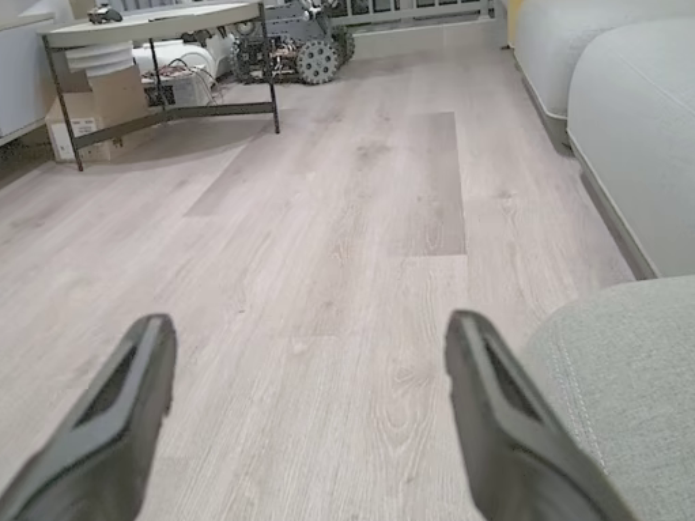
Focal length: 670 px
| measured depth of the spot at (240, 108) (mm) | 2578 |
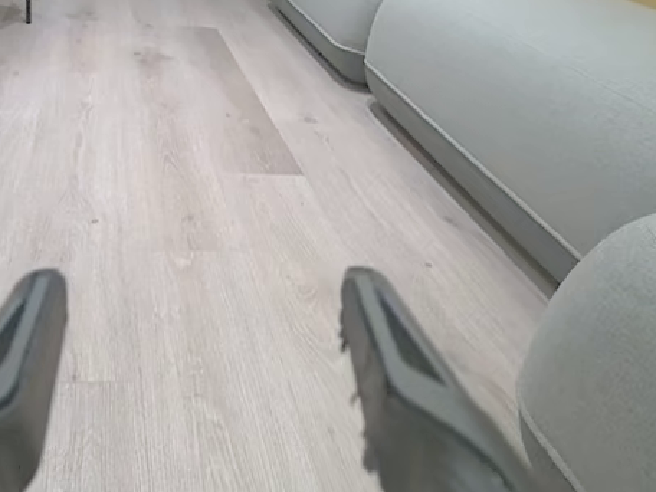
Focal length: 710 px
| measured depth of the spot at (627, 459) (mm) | 604 |
